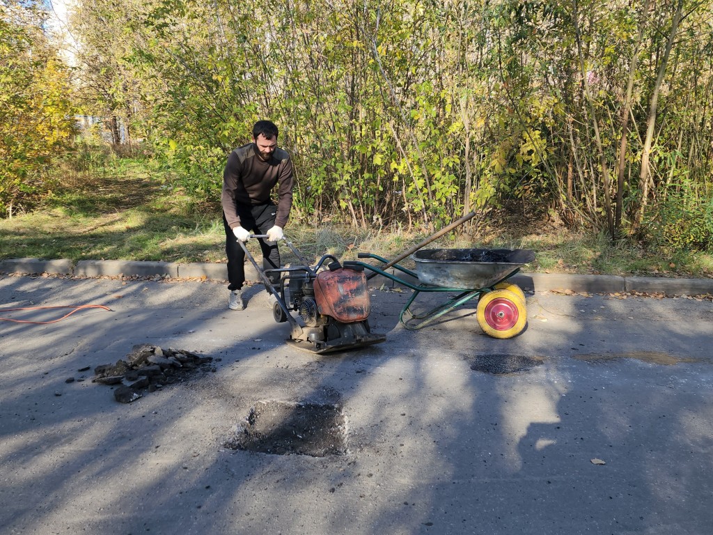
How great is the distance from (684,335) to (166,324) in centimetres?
469

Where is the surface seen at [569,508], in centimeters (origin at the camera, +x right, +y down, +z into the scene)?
(98, 110, 265)

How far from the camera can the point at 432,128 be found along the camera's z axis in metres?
7.76

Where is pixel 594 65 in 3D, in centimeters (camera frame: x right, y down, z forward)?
(306, -260, 744)

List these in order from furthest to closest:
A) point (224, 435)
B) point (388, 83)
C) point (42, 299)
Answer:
point (388, 83) > point (42, 299) > point (224, 435)

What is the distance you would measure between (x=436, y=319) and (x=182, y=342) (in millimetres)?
2372

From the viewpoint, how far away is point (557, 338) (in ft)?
16.5

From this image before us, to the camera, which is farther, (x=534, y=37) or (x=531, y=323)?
(x=534, y=37)

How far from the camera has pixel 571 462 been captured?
3.02 m

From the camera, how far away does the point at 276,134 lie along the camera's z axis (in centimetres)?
530

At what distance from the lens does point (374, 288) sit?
693 centimetres

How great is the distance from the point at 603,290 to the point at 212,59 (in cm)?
619

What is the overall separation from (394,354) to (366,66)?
16.6ft

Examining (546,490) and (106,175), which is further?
(106,175)

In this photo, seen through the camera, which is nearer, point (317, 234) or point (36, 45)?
point (317, 234)

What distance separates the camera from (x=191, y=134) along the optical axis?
9.01 m

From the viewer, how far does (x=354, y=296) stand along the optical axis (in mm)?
4438

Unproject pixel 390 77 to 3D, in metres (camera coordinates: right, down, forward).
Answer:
(0.48, -2.67, 8.13)

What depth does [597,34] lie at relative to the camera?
7238mm

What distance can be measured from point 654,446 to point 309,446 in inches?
75.0

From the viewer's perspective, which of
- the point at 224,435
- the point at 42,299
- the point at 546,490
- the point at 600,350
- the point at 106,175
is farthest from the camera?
the point at 106,175

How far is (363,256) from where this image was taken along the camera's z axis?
16.8 ft

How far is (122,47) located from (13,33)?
6.49 meters
